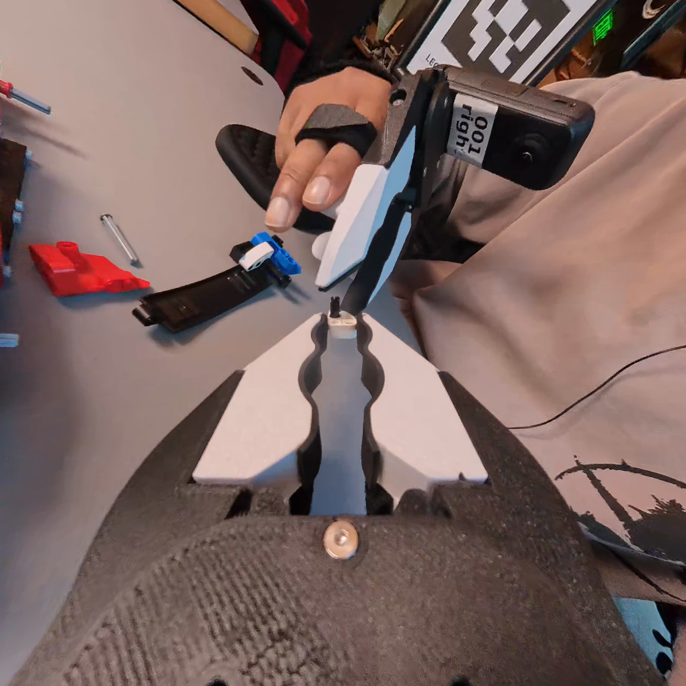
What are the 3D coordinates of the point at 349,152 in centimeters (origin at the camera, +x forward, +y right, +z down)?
(15.0, 0.3, -10.0)

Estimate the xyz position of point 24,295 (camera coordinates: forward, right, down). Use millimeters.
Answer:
(120, -133, -20)

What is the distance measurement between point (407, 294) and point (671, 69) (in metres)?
5.143

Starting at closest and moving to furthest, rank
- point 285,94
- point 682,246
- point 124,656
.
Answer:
1. point 124,656
2. point 682,246
3. point 285,94

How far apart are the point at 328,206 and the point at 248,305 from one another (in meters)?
0.086

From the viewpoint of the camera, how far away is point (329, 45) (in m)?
0.899

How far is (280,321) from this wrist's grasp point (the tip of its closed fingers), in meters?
0.070

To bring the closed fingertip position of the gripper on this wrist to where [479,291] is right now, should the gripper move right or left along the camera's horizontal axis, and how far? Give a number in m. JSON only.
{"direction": "right", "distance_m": 0.137}

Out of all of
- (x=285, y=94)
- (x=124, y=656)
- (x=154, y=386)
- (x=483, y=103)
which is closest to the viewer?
(x=124, y=656)

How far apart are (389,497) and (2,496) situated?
157mm

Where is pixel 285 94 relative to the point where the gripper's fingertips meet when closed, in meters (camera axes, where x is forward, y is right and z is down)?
(0.824, -0.195, -0.827)

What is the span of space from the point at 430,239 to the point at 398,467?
372mm

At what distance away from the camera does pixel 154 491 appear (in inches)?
2.39

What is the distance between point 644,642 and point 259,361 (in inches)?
14.73

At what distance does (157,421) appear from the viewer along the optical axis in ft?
0.414

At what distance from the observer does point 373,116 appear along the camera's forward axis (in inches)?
6.61

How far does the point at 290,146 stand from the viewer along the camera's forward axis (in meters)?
0.182

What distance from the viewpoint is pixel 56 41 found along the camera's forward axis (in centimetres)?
21.5

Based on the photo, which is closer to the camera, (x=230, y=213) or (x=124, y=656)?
(x=124, y=656)

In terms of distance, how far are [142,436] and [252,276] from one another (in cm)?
12.3

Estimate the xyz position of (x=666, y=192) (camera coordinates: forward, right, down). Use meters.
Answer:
(0.227, 0.254, -0.118)

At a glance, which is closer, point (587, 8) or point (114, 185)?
point (114, 185)

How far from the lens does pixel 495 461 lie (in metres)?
0.068

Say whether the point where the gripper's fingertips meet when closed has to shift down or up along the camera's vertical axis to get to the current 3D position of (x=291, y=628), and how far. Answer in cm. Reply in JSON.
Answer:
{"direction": "down", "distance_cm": 5.5}

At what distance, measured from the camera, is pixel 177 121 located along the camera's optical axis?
25.9cm

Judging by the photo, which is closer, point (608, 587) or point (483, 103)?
point (483, 103)

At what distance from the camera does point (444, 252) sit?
1.259 ft
